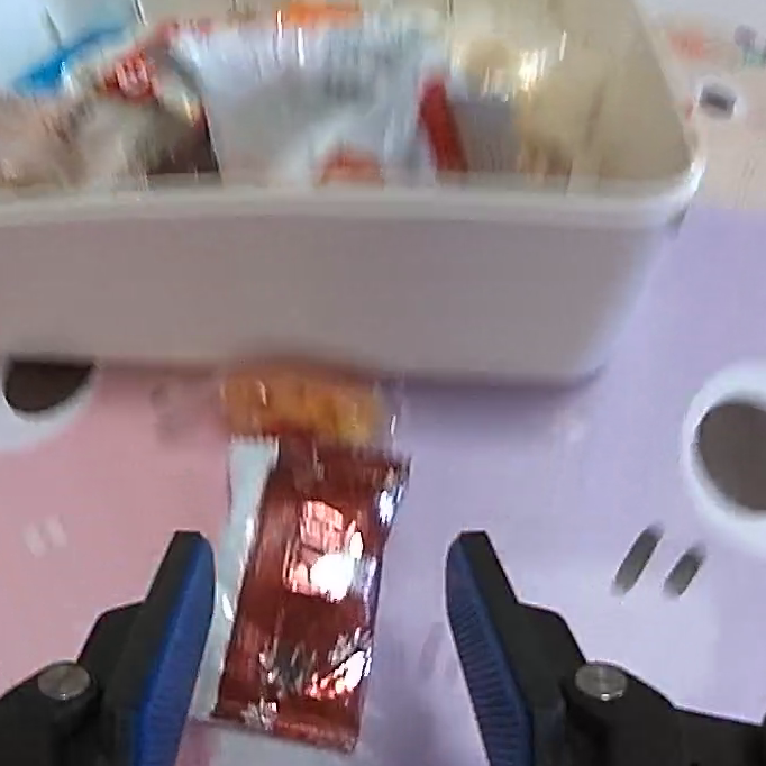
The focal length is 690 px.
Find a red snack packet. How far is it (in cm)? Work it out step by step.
Location: (309, 587)
Edges: (241, 576), (376, 602)
Size in the image = √((376 − 241)² + (602 − 576)²) = 137 px
Physical size ≈ 3.2 cm
Depth = focal length × physical size ÷ size in the image = 690 × 3.2 ÷ 137 = 16.1 cm
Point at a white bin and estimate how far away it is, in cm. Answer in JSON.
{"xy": [211, 281], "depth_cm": 17.0}
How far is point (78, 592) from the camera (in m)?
0.185
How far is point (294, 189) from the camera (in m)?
0.139
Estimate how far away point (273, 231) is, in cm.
14.9
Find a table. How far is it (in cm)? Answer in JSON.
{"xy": [719, 647], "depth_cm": 14.9}
